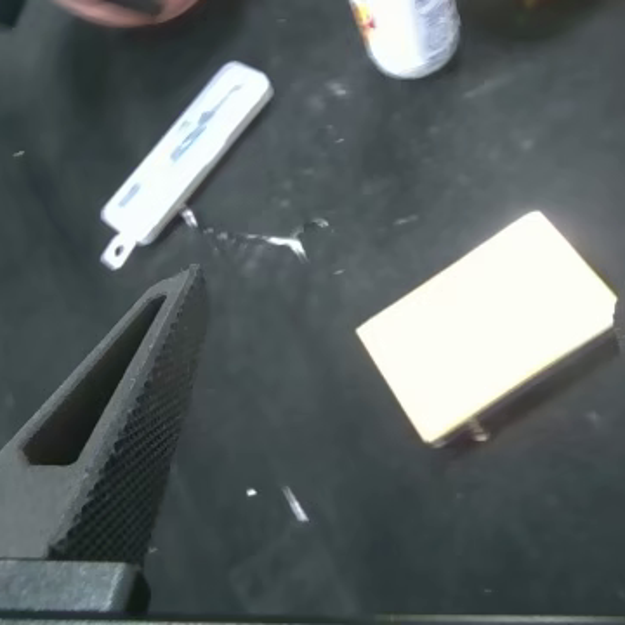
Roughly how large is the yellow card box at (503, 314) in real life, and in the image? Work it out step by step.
Actual size ≈ 9.8 cm
Edge pixels: (391, 390), (583, 261)
Size in the image = √((583 − 391)² + (390 − 261)²) = 231 px
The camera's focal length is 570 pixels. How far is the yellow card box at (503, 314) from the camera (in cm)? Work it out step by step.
Distance = focal length × actual size / size in the image = 570 × 9.8 / 231 = 24.2 cm
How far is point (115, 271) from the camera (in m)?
0.337
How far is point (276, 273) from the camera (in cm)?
30.2
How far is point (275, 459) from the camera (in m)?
0.266
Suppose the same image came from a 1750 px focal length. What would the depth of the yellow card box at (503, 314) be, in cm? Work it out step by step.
Distance = focal length × actual size / size in the image = 1750 × 9.8 / 231 = 74.2 cm
